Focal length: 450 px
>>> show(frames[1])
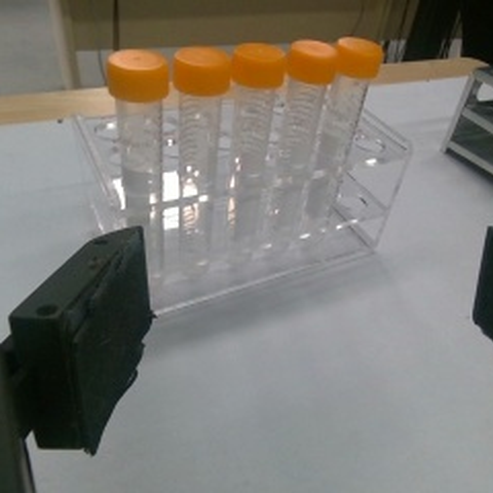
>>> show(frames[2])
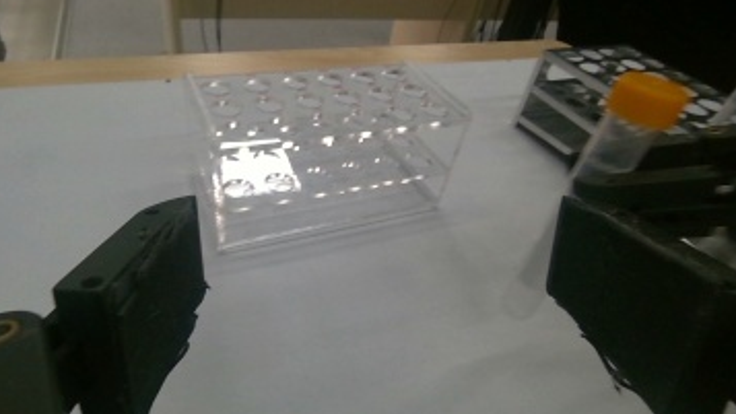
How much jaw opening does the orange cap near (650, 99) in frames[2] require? 2.1 cm.
